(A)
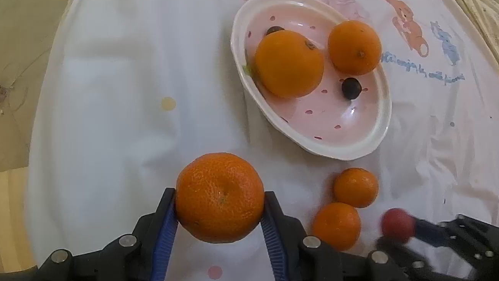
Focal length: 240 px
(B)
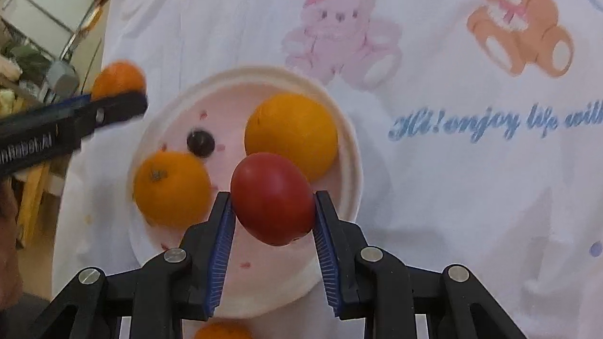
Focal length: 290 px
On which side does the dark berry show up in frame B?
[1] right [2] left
2
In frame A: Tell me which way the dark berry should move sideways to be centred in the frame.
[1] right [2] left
2
